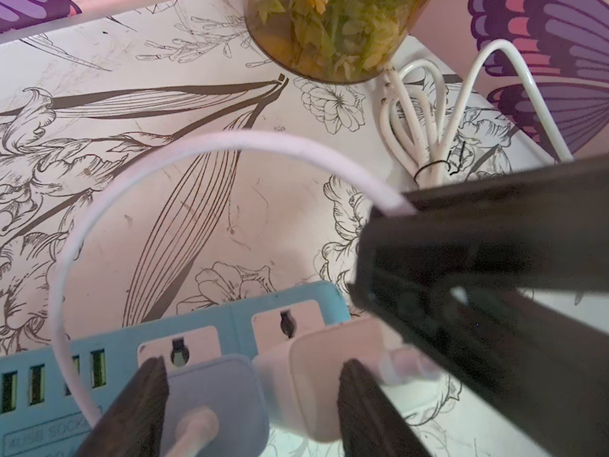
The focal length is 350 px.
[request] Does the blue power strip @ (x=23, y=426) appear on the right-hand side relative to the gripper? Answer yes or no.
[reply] no
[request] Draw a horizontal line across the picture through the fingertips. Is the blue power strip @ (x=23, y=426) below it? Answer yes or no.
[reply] yes
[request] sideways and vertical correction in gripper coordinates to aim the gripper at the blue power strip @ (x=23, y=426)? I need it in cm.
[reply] left by 8.4 cm, then down by 4.4 cm
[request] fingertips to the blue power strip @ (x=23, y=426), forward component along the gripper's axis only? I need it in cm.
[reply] ~1.3 cm
